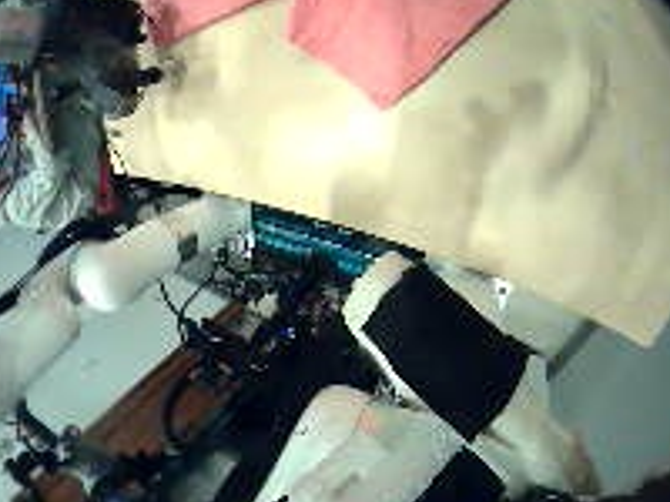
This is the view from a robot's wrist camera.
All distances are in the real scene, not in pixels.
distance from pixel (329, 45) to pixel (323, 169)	15.6 centimetres
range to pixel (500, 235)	27.7 centimetres
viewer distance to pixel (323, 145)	31.8 centimetres
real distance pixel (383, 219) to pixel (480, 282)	14.7 centimetres
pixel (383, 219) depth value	33.3 centimetres
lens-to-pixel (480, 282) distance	29.8 centimetres
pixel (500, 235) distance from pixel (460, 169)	9.1 centimetres
